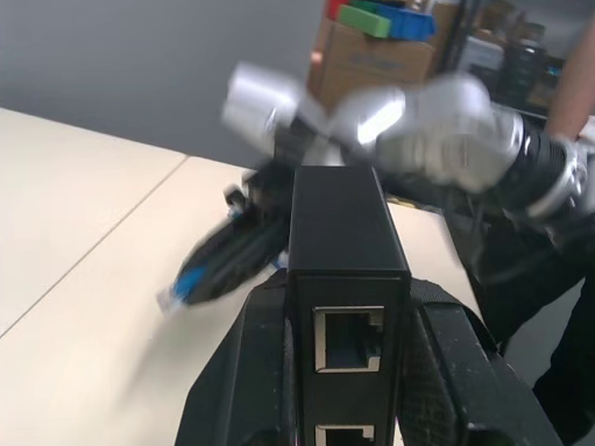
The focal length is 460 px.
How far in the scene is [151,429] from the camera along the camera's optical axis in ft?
0.958

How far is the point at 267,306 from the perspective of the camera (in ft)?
0.265

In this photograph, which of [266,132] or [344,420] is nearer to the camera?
[344,420]

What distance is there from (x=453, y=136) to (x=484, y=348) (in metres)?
0.260

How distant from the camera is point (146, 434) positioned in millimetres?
288

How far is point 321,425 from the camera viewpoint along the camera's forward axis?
0.085 metres

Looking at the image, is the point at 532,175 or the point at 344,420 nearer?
the point at 344,420

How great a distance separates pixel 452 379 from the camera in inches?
2.38

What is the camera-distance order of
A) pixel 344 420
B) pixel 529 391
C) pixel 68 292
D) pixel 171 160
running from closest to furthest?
pixel 529 391 → pixel 344 420 → pixel 68 292 → pixel 171 160

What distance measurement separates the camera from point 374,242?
0.084 metres

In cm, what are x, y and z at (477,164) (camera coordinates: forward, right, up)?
(31.6, 12.5, 4.0)

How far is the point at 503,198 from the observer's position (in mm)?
334

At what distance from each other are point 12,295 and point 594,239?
1.504 ft

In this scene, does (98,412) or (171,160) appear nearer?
(98,412)

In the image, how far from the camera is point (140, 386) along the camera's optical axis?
0.320 metres

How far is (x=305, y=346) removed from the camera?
0.079 metres

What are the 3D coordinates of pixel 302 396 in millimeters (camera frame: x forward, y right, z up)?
(83, 1, -32)

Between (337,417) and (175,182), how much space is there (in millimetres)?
565

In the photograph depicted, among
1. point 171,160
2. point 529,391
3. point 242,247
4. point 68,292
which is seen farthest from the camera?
point 171,160

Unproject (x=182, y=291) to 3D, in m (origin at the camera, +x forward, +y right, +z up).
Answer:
(0.276, -0.070, -0.042)

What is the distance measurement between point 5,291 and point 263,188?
25.0 centimetres

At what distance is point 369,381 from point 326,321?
0.014m
